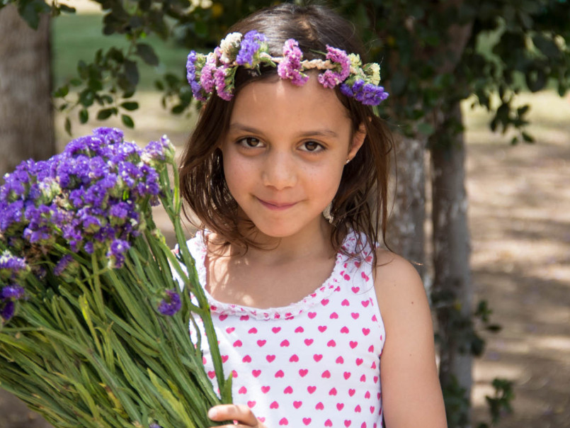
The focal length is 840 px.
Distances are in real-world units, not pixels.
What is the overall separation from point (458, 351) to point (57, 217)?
1981 mm

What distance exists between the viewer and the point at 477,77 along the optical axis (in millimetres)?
2799

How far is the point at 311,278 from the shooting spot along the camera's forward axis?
184 cm

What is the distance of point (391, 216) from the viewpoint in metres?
2.68

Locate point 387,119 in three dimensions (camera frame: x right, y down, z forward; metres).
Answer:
(0.29, -0.27, 2.36)

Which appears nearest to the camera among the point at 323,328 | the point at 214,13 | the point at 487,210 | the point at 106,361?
the point at 106,361

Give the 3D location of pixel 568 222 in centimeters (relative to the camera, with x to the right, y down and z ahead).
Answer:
(218, 6, 642)

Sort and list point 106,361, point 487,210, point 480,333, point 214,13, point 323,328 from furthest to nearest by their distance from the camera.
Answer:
1. point 487,210
2. point 480,333
3. point 214,13
4. point 323,328
5. point 106,361

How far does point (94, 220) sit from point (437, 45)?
143cm

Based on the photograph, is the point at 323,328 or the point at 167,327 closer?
the point at 167,327

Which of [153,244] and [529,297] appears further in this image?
[529,297]

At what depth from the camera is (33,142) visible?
5237mm

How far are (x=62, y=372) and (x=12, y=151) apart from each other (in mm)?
4064

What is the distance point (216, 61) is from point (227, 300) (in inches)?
20.1

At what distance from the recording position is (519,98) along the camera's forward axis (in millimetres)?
8951

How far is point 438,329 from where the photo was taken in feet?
10.1

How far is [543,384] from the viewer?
4.11 metres

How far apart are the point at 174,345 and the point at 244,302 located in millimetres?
363

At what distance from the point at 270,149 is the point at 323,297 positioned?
0.35m

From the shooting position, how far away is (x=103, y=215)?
1.33 metres

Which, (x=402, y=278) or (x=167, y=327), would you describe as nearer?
(x=167, y=327)

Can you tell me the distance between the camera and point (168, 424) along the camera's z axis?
1.43 meters

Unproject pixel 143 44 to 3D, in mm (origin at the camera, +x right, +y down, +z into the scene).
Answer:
(-396, -474, 2352)
